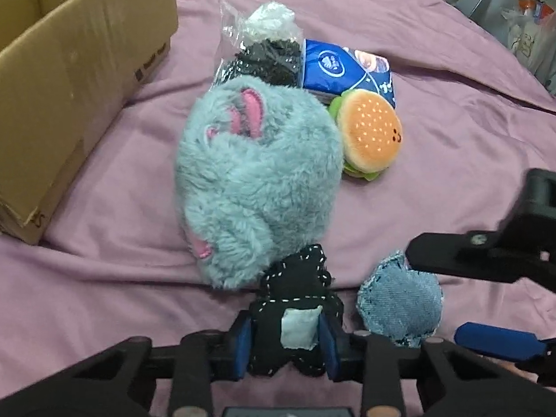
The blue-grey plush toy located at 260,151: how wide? 0.071 m
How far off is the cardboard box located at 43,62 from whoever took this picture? 0.099 m
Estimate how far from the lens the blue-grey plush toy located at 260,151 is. 0.128 m
